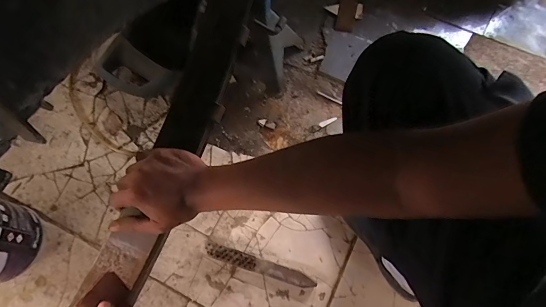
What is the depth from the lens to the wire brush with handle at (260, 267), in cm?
67.3
